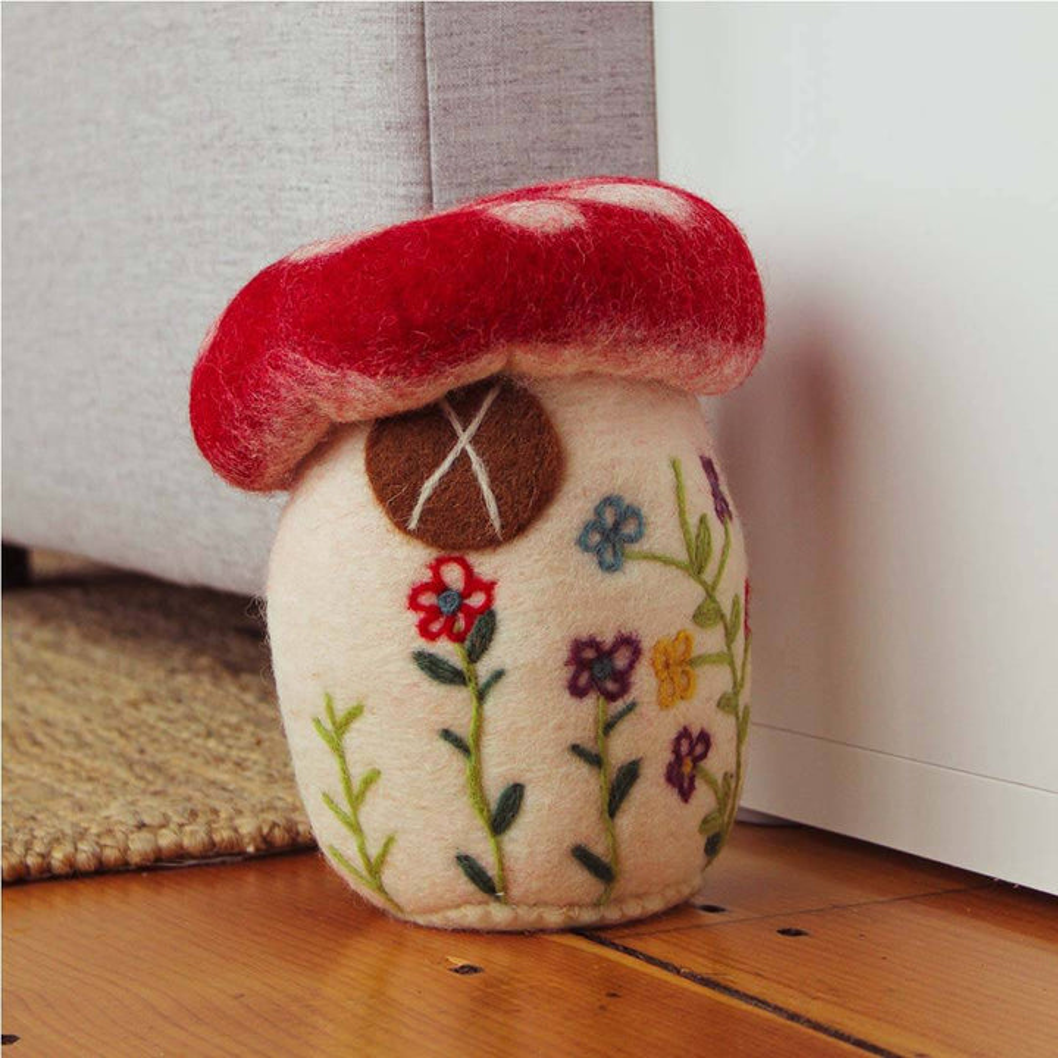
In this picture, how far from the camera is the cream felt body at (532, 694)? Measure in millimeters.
~891 mm

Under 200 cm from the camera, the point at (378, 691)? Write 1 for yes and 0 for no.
1

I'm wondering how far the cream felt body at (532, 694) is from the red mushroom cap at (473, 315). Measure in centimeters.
~13.9 cm

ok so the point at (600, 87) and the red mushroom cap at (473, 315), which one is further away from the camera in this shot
the point at (600, 87)

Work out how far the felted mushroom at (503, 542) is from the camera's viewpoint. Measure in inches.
~34.9 in

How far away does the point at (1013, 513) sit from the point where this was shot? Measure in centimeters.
~93.9 cm

